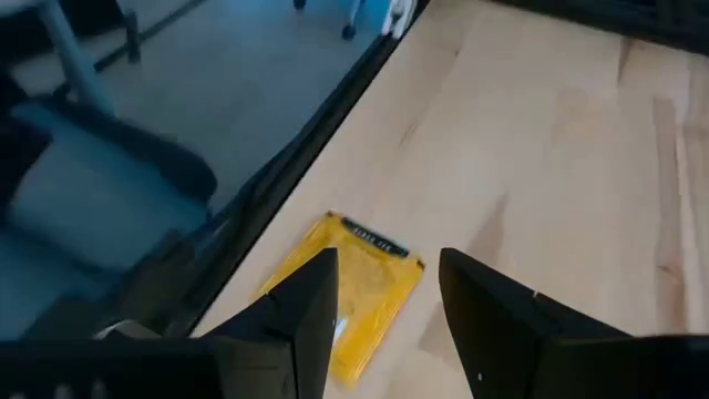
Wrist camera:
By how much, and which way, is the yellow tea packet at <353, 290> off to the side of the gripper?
left: 1.4 cm
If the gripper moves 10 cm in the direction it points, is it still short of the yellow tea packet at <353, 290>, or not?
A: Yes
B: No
B
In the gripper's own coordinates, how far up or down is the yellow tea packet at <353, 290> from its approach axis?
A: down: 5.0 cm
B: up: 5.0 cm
A
